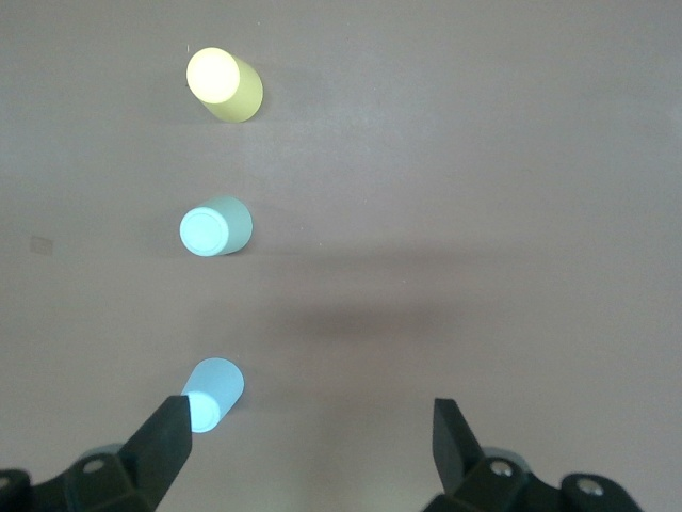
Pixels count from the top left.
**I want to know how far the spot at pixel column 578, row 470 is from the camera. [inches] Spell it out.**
twenty-four inches

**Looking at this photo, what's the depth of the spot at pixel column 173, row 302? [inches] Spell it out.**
twenty-two inches

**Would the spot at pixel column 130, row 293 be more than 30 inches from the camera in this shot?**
no

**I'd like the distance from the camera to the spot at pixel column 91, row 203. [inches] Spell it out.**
twenty-one inches

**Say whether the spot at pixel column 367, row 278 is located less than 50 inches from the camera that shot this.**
yes

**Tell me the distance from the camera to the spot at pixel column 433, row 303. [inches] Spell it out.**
twenty-two inches

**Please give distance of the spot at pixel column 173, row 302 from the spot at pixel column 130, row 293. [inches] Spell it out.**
two inches

